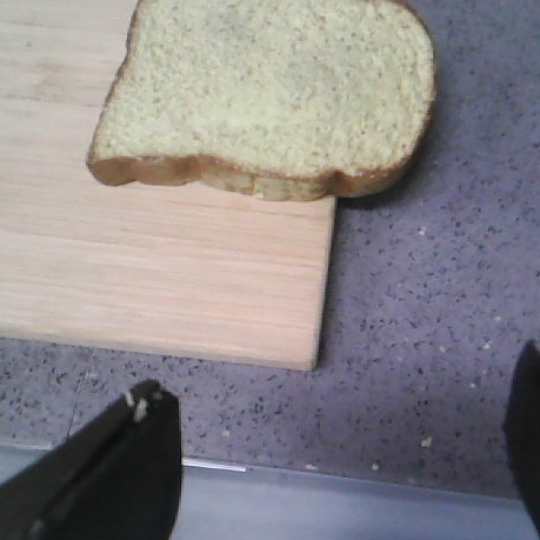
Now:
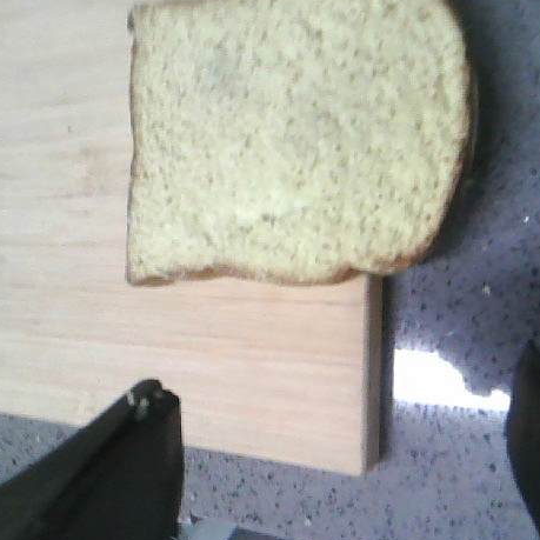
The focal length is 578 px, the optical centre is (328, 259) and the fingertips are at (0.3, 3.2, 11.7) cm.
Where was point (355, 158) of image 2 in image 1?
[347, 98]
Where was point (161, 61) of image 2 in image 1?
[171, 4]
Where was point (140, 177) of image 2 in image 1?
[127, 78]
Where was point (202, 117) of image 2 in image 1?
[207, 47]
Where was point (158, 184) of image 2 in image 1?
[146, 86]
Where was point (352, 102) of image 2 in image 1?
[347, 63]
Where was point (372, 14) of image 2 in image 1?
[366, 16]
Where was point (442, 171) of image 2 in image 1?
[416, 118]
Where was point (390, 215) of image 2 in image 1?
[373, 140]
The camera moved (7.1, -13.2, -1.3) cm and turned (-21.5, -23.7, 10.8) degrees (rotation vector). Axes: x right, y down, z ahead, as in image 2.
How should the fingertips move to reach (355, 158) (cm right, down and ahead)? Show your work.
Same point in image 1: (347, 98)
Lens distortion: small
Without the rotation = (347, 98) rotated by (21.5, 23.7, -10.8) degrees = (572, -244)
Shift in y = -244 − 158 = -402 px
Pixels from centre = -244 − 259 = -503 px
Depth = (focal length × move down − pixels from centre × move ahead) / shift = (578 × (-13.2) − (-503) × (-1.3)) / (-402) = (-7629.6 − 653.9) / (-402) = -8283.5 / (-402) = 20.6 cm
Right of the camera = (x − centre x) × depth / focal length = (355 − 328) × 20.6 / 578 = 1.0 cm
Down from the camera = (y − centre y) × depth / focal length = (158 − 259) × 20.6 / 578 = -3.6 cm
From the fingertips = (right, down, depth) − fingertips = (1.0, -3.6, 20.6) − (0.3, 3.2, 11.7) = (0.7, -6.8, 8.9) cm
Between the fingers? no
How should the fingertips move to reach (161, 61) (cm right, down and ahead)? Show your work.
Same point in image 1: (171, 4)
Lens distortion: small
Without the rotation = (171, 4) rotated by (21.5, 23.7, -10.8) degrees = (328, -279)
Shift in y = -279 − 61 = -340 px
Pixels from centre = -279 − 259 = -538 px
Depth = (focal length × move down − pixels from centre × move ahead) / shift = (578 × (-13.2) − (-538) × (-1.3)) / (-340) = (-7629.6 − 699.4) / (-340) = -8329 / (-340) = 24.5 cm
Right of the camera = (x − centre x) × depth / focal length = (161 − 328) × 24.5 / 578 = -7.1 cm
Down from the camera = (y − centre y) × depth / focal length = (61 − 259) × 24.5 / 578 = -8.4 cm
From the fingertips = (right, down, depth) − fingertips = (-7.1, -8.4, 24.5) − (0.3, 3.2, 11.7) = (-7.4, -11.6, 12.8) cm
Between the fingers? no
